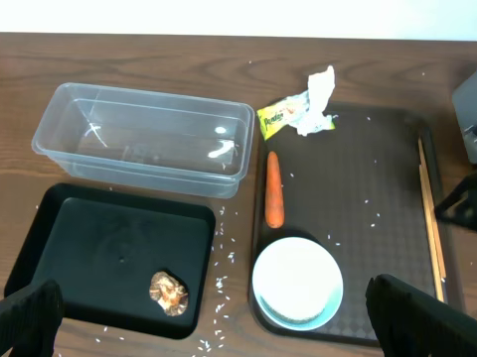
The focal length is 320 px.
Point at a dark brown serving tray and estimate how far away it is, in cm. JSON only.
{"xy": [354, 181], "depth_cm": 54.0}
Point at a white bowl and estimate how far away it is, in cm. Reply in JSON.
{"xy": [296, 281], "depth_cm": 45.7}
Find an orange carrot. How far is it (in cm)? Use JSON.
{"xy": [274, 198], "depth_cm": 50.1}
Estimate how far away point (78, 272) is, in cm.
48.3
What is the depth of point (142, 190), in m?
0.539
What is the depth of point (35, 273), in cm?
48.3
